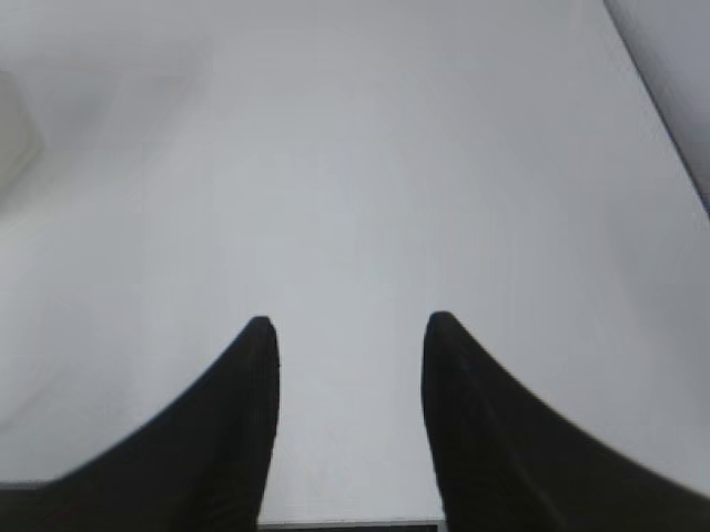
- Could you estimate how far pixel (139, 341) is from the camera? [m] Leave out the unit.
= 0.309
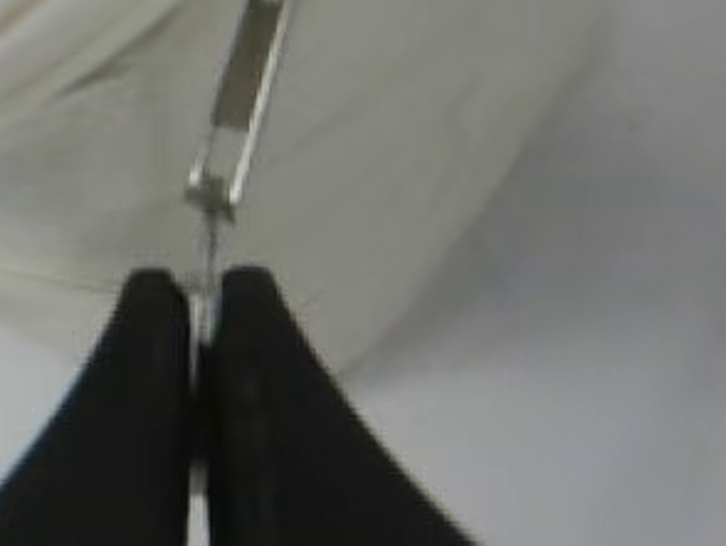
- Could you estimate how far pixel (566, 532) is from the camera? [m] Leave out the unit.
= 0.235
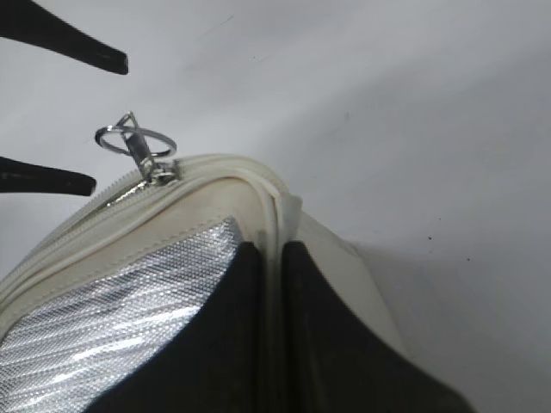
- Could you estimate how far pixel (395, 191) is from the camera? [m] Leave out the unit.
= 0.272
